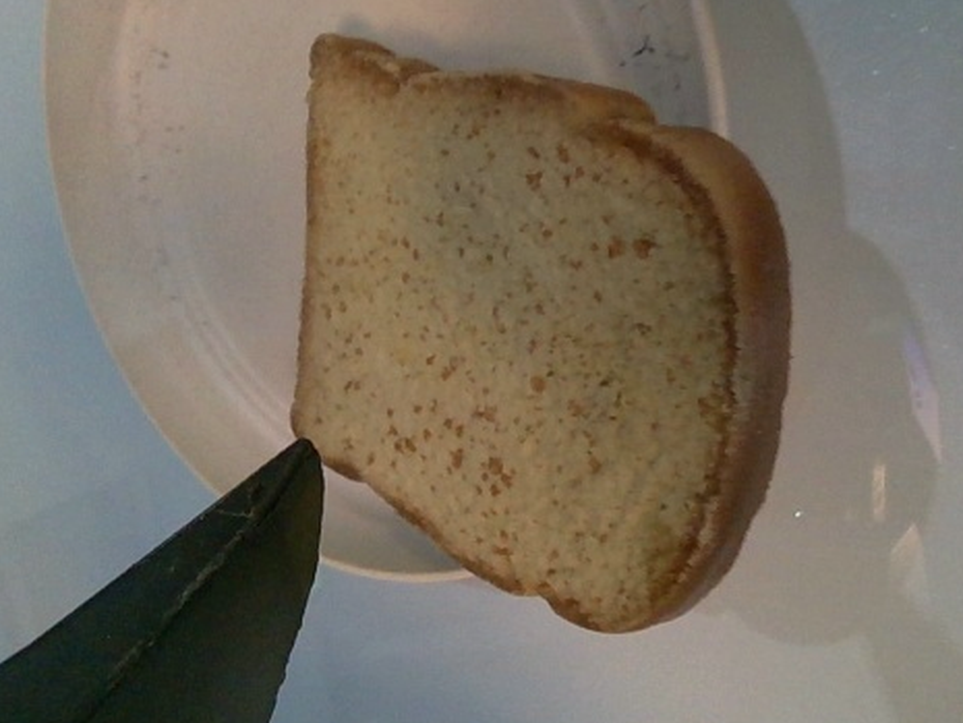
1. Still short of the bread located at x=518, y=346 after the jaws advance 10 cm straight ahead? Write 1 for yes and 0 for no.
0
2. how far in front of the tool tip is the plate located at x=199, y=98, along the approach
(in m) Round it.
0.18
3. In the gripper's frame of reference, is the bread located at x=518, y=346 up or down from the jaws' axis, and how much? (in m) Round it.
down 0.03
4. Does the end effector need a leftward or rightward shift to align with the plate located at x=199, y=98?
left
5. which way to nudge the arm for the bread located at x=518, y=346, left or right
left
